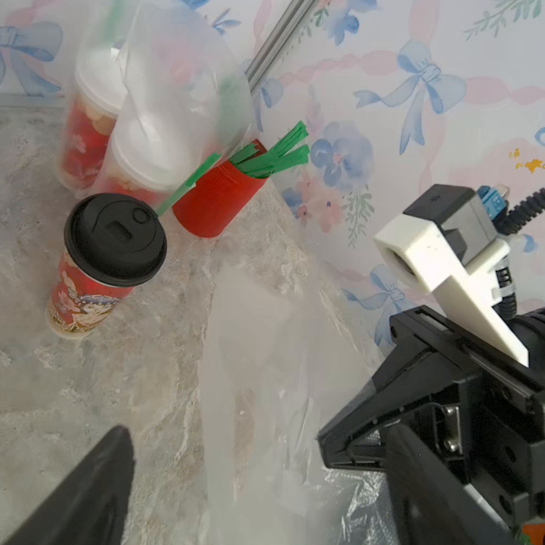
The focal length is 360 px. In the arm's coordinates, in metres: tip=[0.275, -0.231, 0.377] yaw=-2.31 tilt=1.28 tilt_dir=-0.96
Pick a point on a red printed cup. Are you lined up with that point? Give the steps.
Red printed cup: at (116, 246)
Spot straight below the gripper: (23, 541)
Offset right in the picture ≈ -0.027 m (as if seen from straight overhead; perspective puts the point's pixel right of the landing spot)
Offset up in the picture ≈ 0.172 m
Picture right, in the arm's axes = (cos(yaw), sin(yaw)) = (cos(-2.31), sin(-2.31)) = (-0.674, -0.739)
Picture up, in the arm's axes = (-sin(yaw), cos(yaw)) = (0.739, -0.674)
Move = offset right * picture right + offset up * picture up = -0.027 * (-0.674, -0.739) + 0.172 * (0.739, -0.674) = (0.145, -0.096) m
Goal = tip + move = (0.275, -0.231) + (0.145, -0.096) = (0.420, -0.327) m
Distance to move = sqrt(0.145^2 + (-0.096)^2) = 0.174 m
Lined up (within 0.02 m)? 0.174 >= 0.02, so no
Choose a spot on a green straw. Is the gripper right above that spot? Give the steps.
Green straw: at (214, 158)
Spot straight below the gripper: (23, 541)
Offset right in the picture ≈ 0.028 m
Offset up in the picture ≈ 0.271 m
Picture right, in the arm's axes = (cos(yaw), sin(yaw)) = (cos(-2.31), sin(-2.31)) = (-0.674, -0.739)
Picture up, in the arm's axes = (-sin(yaw), cos(yaw)) = (0.739, -0.674)
Move = offset right * picture right + offset up * picture up = 0.028 * (-0.674, -0.739) + 0.271 * (0.739, -0.674) = (0.181, -0.203) m
Goal = tip + move = (0.275, -0.231) + (0.181, -0.203) = (0.456, -0.434) m
Distance to move = sqrt(0.181^2 + (-0.203)^2) = 0.272 m
Lined up (within 0.02 m)? 0.272 >= 0.02, so no
